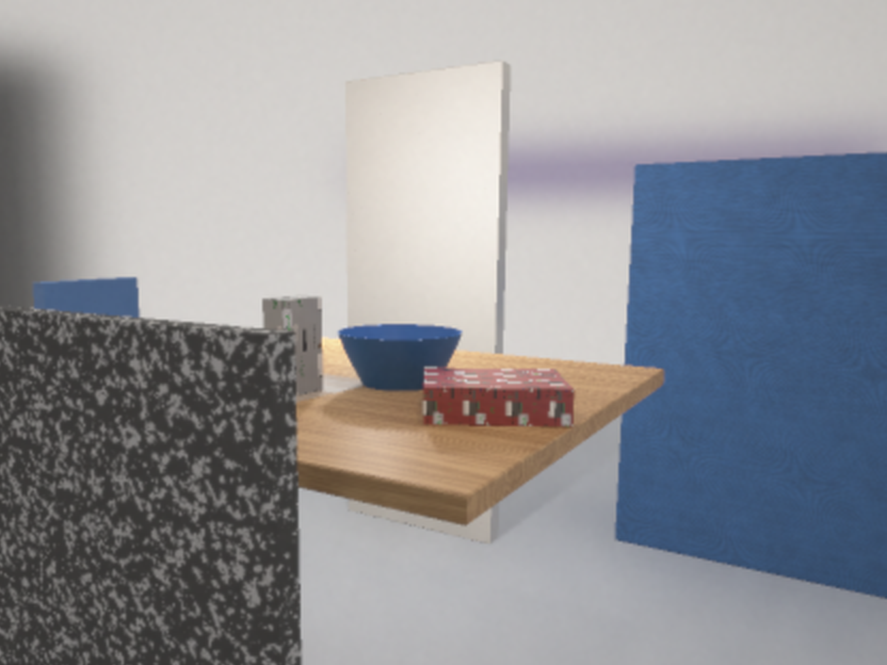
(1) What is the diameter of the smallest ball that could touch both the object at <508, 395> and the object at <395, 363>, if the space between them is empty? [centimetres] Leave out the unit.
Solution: 4.1
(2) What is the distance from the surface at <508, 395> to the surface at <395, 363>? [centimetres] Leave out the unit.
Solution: 22.5
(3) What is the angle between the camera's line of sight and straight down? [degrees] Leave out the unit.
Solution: 83
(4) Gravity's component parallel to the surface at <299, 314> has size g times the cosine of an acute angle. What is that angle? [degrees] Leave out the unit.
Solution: 0
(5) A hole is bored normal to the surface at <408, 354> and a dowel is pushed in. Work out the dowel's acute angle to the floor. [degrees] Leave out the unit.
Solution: 23
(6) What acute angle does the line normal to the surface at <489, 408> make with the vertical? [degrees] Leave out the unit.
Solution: 90
